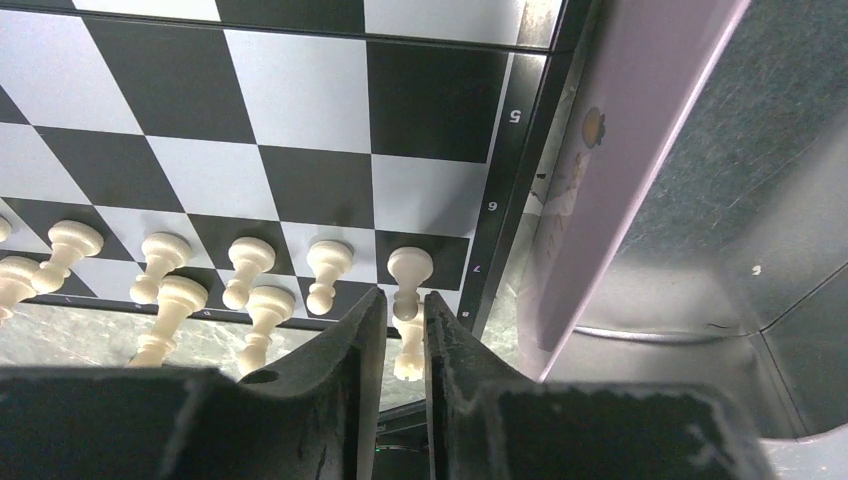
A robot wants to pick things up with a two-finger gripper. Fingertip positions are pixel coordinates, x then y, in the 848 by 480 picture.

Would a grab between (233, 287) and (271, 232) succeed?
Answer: Yes

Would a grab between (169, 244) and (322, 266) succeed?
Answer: No

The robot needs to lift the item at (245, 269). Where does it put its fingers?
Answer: [[201, 241], [299, 279]]

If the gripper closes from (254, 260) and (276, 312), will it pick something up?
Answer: No

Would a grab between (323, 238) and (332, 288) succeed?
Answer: Yes

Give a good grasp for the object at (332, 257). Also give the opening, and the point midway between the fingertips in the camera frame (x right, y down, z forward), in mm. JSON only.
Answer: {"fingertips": [[316, 245], [338, 284]], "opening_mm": 22, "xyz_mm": [-33, 8, 151]}

